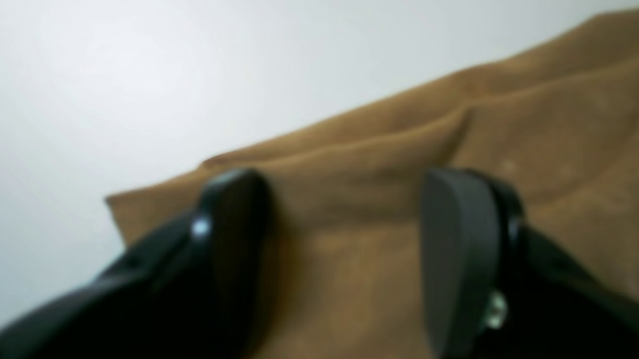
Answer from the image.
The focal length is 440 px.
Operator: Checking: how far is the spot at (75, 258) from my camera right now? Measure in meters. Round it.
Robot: 0.12m
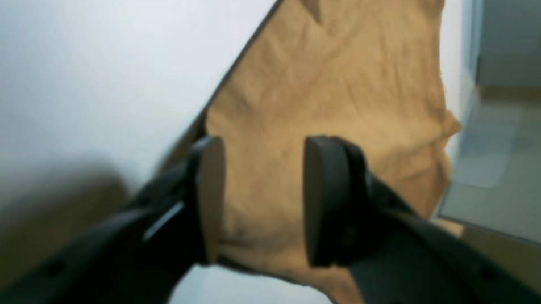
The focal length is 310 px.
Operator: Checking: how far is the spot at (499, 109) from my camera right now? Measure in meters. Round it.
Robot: 0.81m
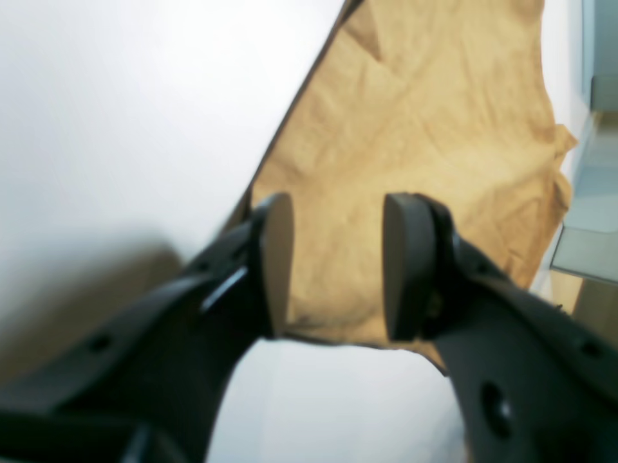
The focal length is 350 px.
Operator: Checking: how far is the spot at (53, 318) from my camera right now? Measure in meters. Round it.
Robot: 0.13m
